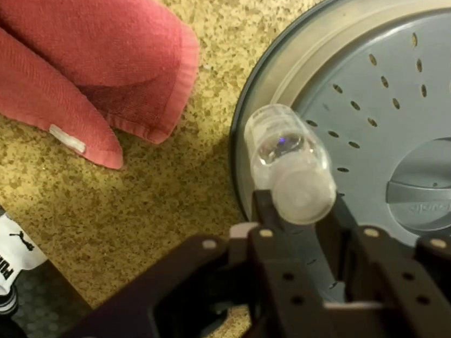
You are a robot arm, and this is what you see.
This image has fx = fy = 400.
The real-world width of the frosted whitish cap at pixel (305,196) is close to 2.4 cm.
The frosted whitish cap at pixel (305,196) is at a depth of 15.2 cm.
